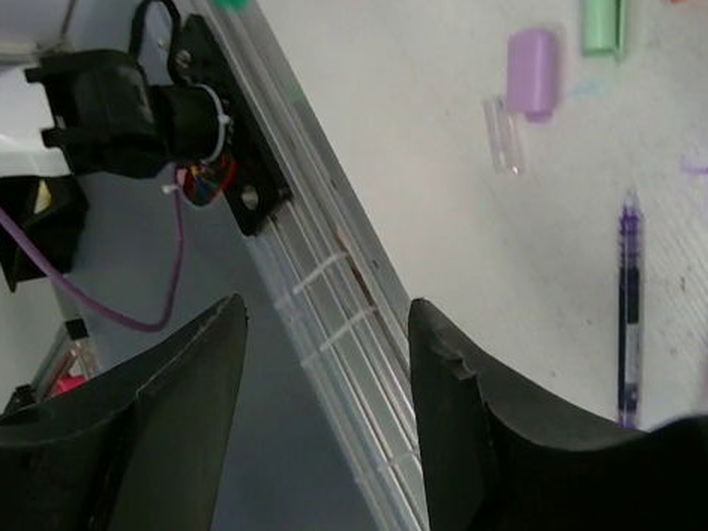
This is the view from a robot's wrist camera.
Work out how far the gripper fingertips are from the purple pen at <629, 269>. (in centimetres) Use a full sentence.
The gap from the gripper tips to the purple pen at <629, 269> is around 19.4 cm.
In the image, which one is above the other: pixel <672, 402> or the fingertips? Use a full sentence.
In the image, the fingertips are above pixel <672, 402>.
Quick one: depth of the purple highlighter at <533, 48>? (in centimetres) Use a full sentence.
Seen from the camera, the purple highlighter at <533, 48> lies at a depth of 28.9 cm.
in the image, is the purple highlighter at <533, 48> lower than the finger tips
No.
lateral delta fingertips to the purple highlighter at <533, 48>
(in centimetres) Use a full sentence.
For the fingers to line up with the purple highlighter at <533, 48>, the hand should shift 9.5 cm right.
